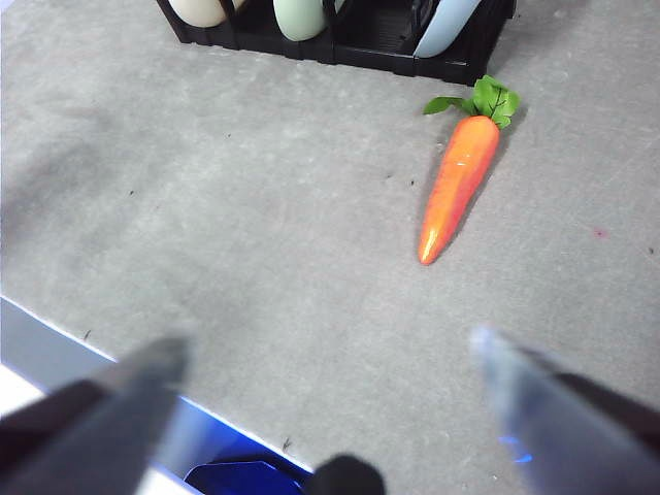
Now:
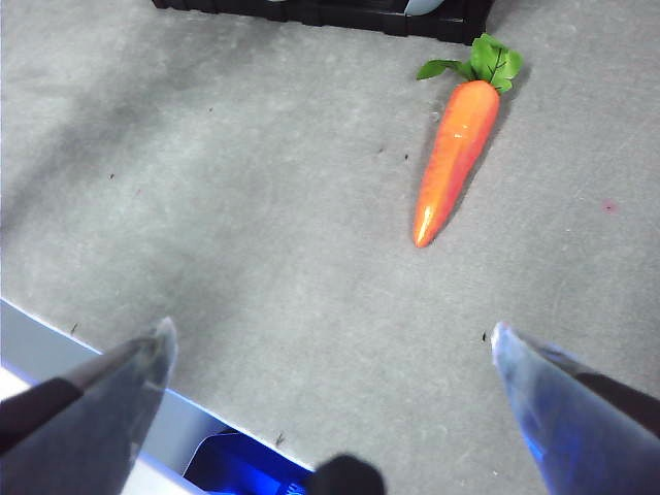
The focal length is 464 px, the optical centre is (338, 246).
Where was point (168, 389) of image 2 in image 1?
[179, 394]
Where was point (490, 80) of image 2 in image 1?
[491, 116]
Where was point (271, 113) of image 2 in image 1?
[286, 140]
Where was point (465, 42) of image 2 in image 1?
[467, 83]
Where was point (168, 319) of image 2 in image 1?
[181, 326]
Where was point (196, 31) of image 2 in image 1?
[218, 65]
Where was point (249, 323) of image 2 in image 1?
[259, 332]
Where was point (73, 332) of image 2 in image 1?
[86, 338]
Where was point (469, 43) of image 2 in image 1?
[471, 84]
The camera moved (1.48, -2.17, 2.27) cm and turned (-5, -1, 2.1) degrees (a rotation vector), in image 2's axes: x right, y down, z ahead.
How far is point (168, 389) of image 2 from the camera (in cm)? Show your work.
Same point in image 1: (179, 394)
Lens distortion: small
Without the rotation = (179, 394) rotated by (5, 1, -2.1) degrees = (196, 355)
Disparity in y = 355 - 389 = -34 px
Pixels from centre = 355 - 246 = 109 px
Depth = (focal length * move down - pixels from centre * move ahead) / disparity = (464 * (-2.17) - 109 * 2.27) / (-34) = (-1006.88 - 247.43) / (-34) = -1254.31 / (-34) = 36.9 cm
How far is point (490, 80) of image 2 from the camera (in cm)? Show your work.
Same point in image 1: (491, 116)
Lens distortion: small
Without the rotation = (491, 116) rotated by (5, 1, -2.1) degrees = (499, 64)
Disparity in y = 64 - 80 = -16 px
Pixels from centre = 64 - 246 = -182 px
Depth = (focal length * move down - pixels from centre * move ahead) / disparity = (464 * (-2.17) - (-182) * 2.27) / (-16) = (-1006.88 - (-413.14)) / (-16) = -593.74 / (-16) = 37.1 cm
